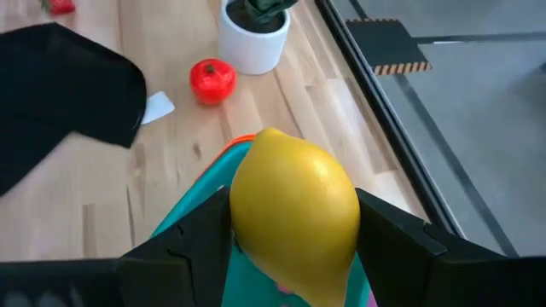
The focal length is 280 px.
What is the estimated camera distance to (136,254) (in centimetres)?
5.9

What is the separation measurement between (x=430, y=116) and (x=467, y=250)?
1.909 meters

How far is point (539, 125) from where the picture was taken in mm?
1879

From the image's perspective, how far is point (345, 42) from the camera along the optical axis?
0.486m

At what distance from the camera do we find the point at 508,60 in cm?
217.0

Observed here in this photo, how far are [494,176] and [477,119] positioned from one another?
405mm

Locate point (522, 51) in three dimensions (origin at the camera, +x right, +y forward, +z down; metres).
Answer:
(2.076, 2.270, -0.830)

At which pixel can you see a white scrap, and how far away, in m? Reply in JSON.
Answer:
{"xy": [155, 107], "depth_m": 0.358}

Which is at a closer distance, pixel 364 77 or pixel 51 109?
pixel 51 109

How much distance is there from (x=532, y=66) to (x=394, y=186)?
2.749m

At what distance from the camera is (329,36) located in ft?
1.648

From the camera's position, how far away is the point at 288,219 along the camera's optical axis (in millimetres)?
82

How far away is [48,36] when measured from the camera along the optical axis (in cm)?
33.2

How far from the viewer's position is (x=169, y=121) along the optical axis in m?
0.355

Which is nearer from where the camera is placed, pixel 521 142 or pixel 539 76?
pixel 521 142

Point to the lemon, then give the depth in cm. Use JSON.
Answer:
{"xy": [293, 212], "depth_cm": 8.1}

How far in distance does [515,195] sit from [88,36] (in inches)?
81.00

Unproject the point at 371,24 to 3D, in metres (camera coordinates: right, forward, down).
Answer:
(0.688, 1.889, -0.875)

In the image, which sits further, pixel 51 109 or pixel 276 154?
pixel 51 109
